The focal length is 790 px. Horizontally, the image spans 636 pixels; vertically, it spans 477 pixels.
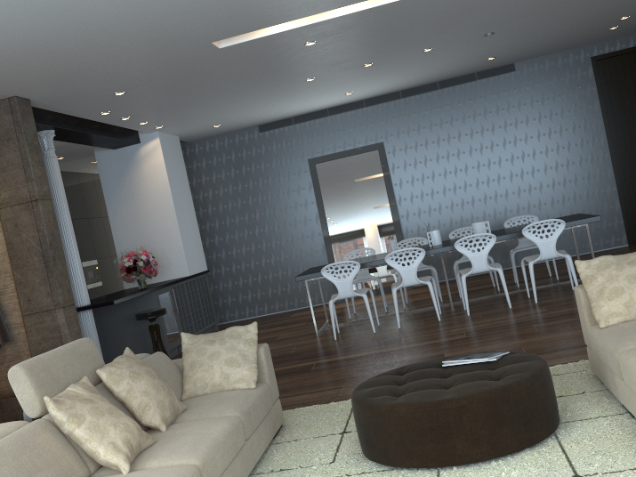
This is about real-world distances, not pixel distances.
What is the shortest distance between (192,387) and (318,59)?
15.3ft

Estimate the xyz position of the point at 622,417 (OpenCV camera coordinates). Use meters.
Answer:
(1.52, 0.90, 4.04)

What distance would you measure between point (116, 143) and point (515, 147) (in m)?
5.86

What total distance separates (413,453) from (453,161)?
28.7ft

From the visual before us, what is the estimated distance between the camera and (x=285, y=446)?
4.74 metres

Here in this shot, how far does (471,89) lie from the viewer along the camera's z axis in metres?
12.0

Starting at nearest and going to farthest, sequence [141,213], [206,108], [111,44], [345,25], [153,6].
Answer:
1. [153,6]
2. [111,44]
3. [345,25]
4. [206,108]
5. [141,213]

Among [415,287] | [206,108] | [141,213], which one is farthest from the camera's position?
[415,287]

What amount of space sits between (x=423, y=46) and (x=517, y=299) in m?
3.04

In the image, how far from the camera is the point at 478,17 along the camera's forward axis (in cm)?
820

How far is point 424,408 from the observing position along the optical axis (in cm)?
377

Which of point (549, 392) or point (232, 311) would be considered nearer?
point (549, 392)

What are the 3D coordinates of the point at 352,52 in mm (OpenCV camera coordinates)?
(369, -1996, 8560)

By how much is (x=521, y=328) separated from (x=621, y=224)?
5.56 meters

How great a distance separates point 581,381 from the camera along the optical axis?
487cm

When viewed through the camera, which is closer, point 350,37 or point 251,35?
point 251,35

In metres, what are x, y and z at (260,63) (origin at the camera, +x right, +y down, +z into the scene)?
(-0.59, -1.78, 8.04)

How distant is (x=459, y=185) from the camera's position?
12.1m

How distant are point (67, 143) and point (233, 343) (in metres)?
6.22

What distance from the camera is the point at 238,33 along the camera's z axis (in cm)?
667

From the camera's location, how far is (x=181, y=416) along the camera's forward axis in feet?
14.4

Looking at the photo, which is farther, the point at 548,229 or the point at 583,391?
the point at 548,229

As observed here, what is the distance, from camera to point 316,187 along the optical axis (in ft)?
40.6
